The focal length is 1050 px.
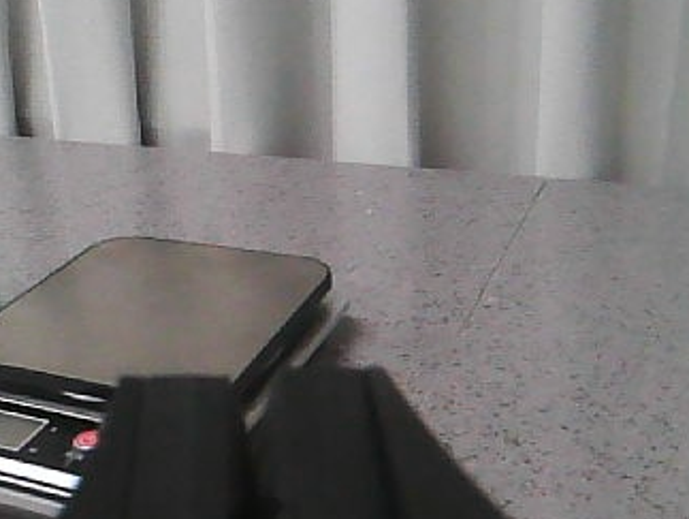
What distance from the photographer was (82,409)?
430 millimetres

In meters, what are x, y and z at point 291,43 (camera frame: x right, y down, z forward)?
(-0.041, -0.168, 0.810)

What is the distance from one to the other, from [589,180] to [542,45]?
0.320 feet

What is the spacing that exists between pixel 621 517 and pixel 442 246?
0.849ft

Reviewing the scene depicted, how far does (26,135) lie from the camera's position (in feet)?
3.023

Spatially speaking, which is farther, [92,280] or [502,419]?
[92,280]

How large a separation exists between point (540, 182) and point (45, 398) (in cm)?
41.4

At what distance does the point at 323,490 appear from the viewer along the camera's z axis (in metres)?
0.091

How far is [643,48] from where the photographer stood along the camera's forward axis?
28.41 inches

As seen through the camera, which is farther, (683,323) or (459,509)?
(683,323)

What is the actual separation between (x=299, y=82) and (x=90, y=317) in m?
0.391

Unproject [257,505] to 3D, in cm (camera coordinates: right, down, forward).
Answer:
(-0.8, 2.1, 9.3)

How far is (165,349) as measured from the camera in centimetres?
44.9

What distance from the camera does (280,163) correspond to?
0.796 metres

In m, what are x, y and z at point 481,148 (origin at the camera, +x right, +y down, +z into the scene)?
(0.100, -0.082, 0.787)

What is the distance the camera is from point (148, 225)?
2.248ft

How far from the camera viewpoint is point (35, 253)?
64.7 centimetres

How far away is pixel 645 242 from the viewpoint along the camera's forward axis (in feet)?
2.098

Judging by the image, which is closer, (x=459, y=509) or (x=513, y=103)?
(x=459, y=509)

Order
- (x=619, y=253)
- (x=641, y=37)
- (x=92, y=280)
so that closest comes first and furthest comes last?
(x=92, y=280), (x=619, y=253), (x=641, y=37)

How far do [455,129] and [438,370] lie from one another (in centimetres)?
32.2

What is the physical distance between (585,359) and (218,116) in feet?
1.326

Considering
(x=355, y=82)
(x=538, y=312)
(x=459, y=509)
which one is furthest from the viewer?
(x=355, y=82)
